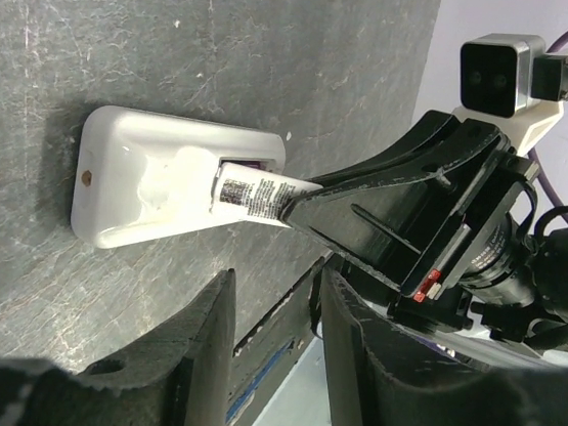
Please report the distance between the lens and the spot at pixel (451, 151). -> 23.3 centimetres
Find the depth of the spot at pixel (452, 95). -> 69.2 centimetres
Please tell me the depth of the spot at pixel (356, 68) as seen from the camera. -> 38.4 centimetres
I'm wondering how far the spot at pixel (419, 209) is from the spot at pixel (199, 226). -> 12.1 centimetres
